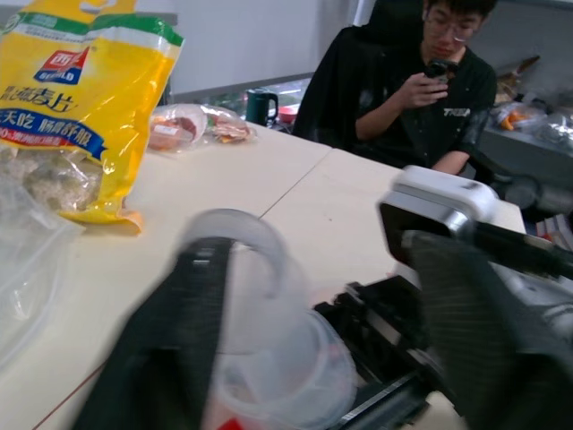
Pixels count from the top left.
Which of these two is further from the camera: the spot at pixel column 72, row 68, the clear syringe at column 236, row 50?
I can't find the clear syringe in this picture.

